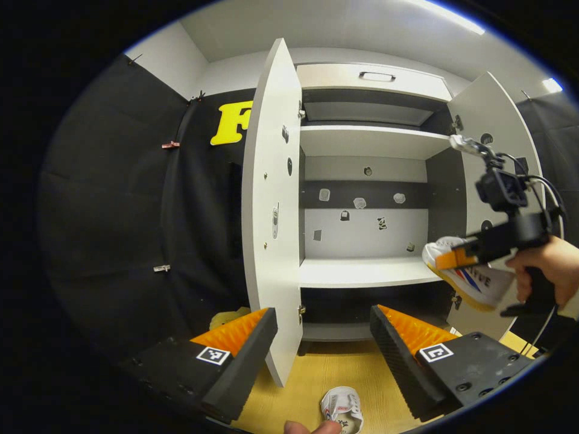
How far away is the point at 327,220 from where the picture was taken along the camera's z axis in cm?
71.2

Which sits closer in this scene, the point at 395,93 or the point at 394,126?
the point at 395,93

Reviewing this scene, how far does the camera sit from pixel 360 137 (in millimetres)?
495

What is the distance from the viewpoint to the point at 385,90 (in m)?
0.404

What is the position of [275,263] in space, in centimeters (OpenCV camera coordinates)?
(-2.2, 8.0, 29.0)

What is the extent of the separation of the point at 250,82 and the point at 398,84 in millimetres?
957

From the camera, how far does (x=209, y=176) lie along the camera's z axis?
92.9 cm

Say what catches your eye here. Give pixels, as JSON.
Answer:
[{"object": "yellow wooden floor", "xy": [321, 374]}]

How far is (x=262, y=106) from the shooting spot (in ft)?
0.708

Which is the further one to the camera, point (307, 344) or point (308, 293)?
point (308, 293)

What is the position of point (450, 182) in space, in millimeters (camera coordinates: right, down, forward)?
(502, -128, 443)

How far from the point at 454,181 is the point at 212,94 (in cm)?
142.6

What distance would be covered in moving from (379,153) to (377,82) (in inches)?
12.09

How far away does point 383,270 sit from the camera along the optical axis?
0.496m

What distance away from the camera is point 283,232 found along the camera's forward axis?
0.332 metres

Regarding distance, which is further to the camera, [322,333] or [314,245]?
[314,245]

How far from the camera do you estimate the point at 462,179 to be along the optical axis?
0.375 meters

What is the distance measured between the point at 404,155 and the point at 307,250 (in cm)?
56.5
